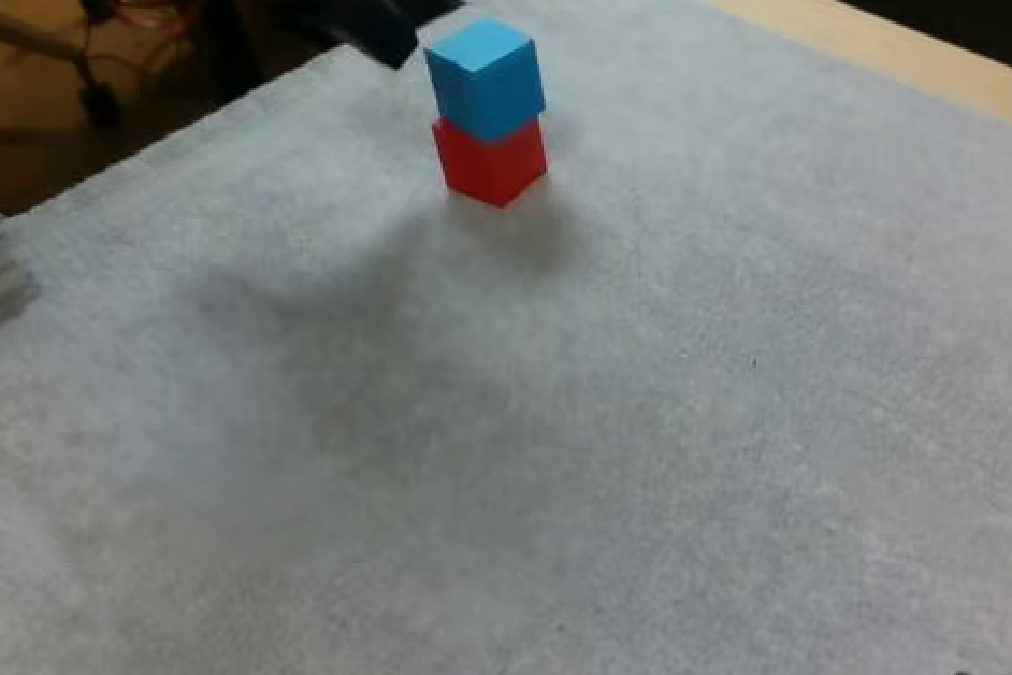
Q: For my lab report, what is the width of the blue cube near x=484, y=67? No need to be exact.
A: 5 cm
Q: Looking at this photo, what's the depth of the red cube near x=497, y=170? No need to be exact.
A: 66 cm
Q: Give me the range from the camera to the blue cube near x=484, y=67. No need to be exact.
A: 62 cm
